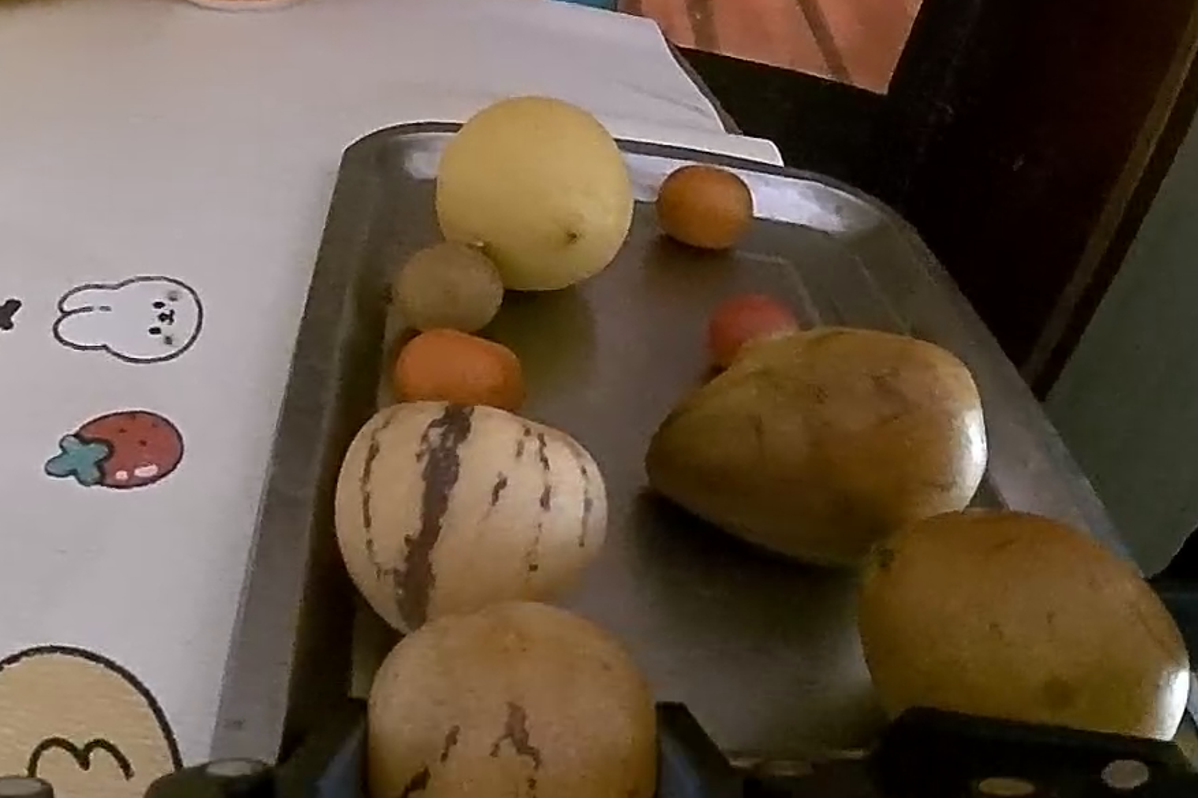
Question: Which way across the photo must the big yellow fruit near x=534, y=182 be dragged so that it reaches the metal tray near x=731, y=631? Answer right or left.
Answer: Right

Question: Given a maximum jaw aperture of 40 mm, is the big yellow fruit near x=534, y=182 narrow enough to be grasped between the jaws?
Answer: No

